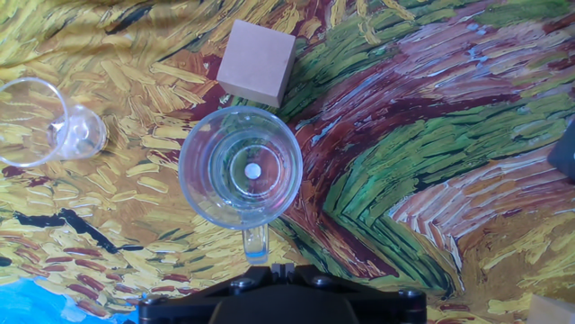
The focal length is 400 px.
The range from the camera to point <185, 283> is 41.9 centimetres.
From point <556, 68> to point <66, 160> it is 52.2 centimetres.
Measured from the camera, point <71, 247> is 42.4 centimetres away.
